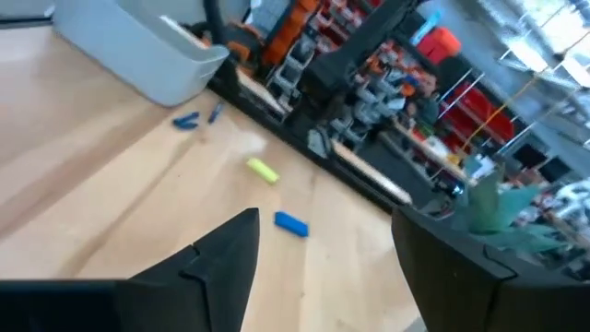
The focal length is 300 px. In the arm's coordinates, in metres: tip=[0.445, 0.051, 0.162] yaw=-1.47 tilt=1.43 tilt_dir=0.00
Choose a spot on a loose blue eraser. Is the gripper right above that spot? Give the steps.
Loose blue eraser: at (292, 224)
Spot straight below the gripper: below the image
Gap right in the image: about 0.094 m
Gap up in the image: about 0.209 m
Image right, in the arm's axes = (cos(yaw), sin(yaw)) = (cos(-1.47), sin(-1.47)) = (0.101, -0.995)
Image up, in the arm's axes = (-sin(yaw), cos(yaw)) = (0.995, 0.101)
Move = gap right * image right + gap up * image up = 0.094 * (0.101, -0.995) + 0.209 * (0.995, 0.101) = (0.217, -0.072) m
New position = tip + move = (0.445, 0.051) + (0.217, -0.072) = (0.662, -0.021) m
Length of the move = sqrt(0.217^2 + (-0.072)^2) = 0.229 m
Lined up (within 0.02 m)? 0.229 >= 0.02, so no
